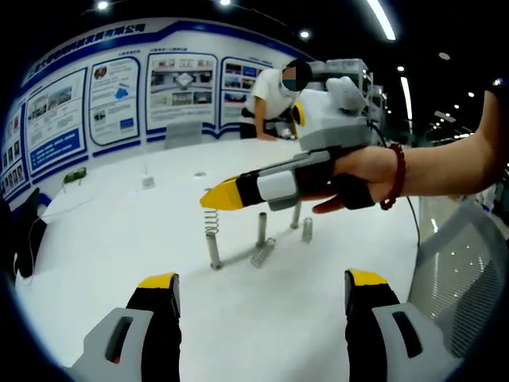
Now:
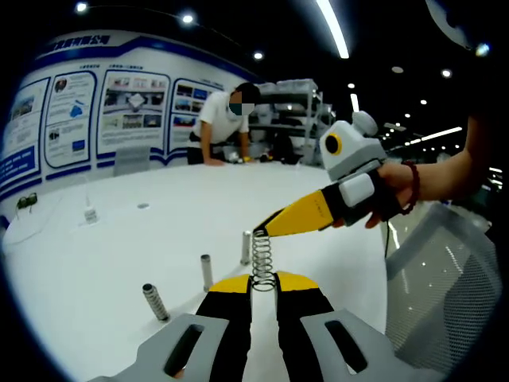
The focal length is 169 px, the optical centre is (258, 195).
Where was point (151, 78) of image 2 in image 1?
[197, 58]
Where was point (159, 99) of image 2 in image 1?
[208, 77]
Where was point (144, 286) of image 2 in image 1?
[207, 234]
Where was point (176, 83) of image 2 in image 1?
[223, 62]
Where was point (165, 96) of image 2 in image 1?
[214, 74]
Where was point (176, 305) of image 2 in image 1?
[230, 255]
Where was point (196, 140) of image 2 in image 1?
[248, 116]
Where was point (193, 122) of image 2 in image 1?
[244, 99]
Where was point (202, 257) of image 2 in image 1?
[260, 214]
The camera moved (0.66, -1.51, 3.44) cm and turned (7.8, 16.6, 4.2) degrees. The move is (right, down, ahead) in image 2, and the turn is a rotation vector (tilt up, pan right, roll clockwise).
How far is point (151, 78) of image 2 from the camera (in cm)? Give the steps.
Match in image 1: (197, 58)
Lens distortion: too large to triangulate
Estimated depth ~ 143.5 cm
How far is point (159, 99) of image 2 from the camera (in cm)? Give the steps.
Match in image 1: (208, 77)
Lens distortion: too large to triangulate
Estimated depth ~ 166.7 cm
